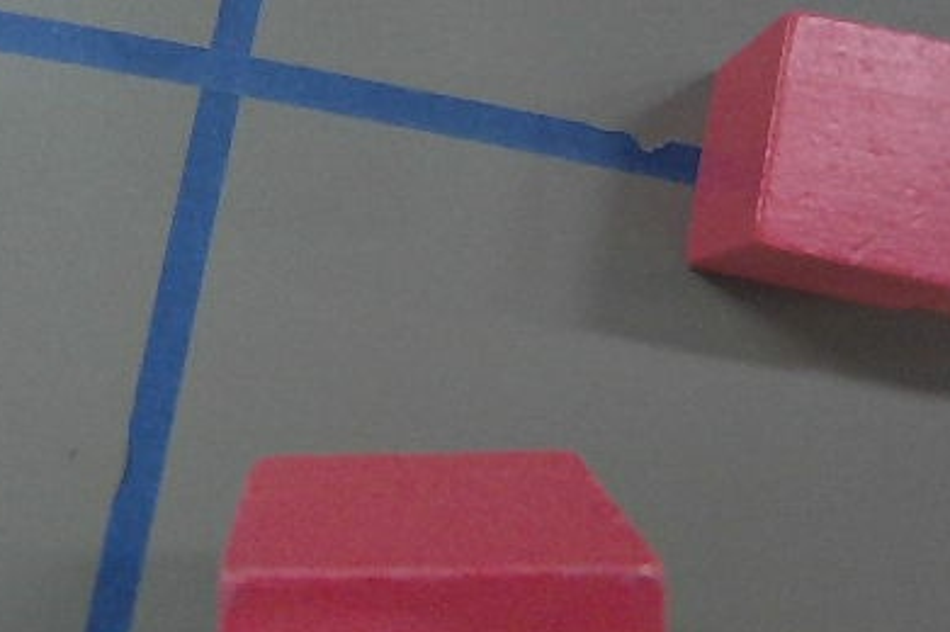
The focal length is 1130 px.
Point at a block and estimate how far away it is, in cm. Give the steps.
Pixel: (419, 591)
Edge pixels: (222, 594), (662, 594)
Size in the image = 662 - 222 = 440 px
True size ≈ 5.1 cm
Distance = focal length * true size / size in the image = 1130 * 5.1 / 440 = 13.1 cm
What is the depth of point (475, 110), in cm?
27.5
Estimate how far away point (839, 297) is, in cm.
26.8
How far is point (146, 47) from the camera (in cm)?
27.7
